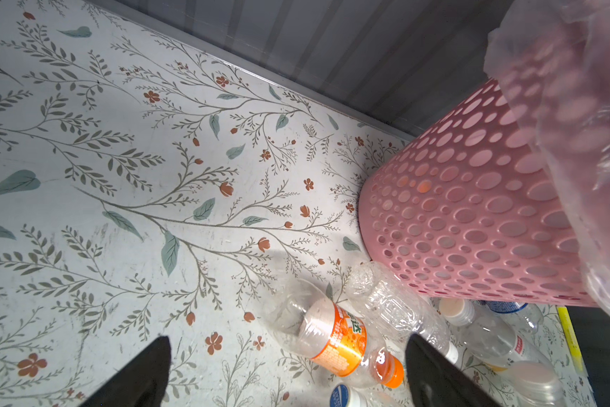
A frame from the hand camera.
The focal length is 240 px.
**Question:** sideways offset the orange-cap bottle seen at (x=311, y=327) vs gripper
Measure in meters.
**Answer:** Around 0.024 m right.

**Question:** sideways offset the orange label seen at (x=340, y=356) vs gripper
Measure in meters.
**Answer:** Around 0.051 m right.

**Question:** Should the arm shift up or down, in the image from its camera, to be aimed at the orange label seen at (x=340, y=356)?
**Answer:** Down.

**Question:** How far in front of the end effector tip, along its axis, is the orange label seen at (x=340, y=356) (meters)?
**Answer:** 0.082 m from the fingertips.

**Question:** What advance is still needed to bring the fingertips level with the orange-cap bottle seen at (x=311, y=327) (meters)?
**Answer:** Something like 0.089 m.

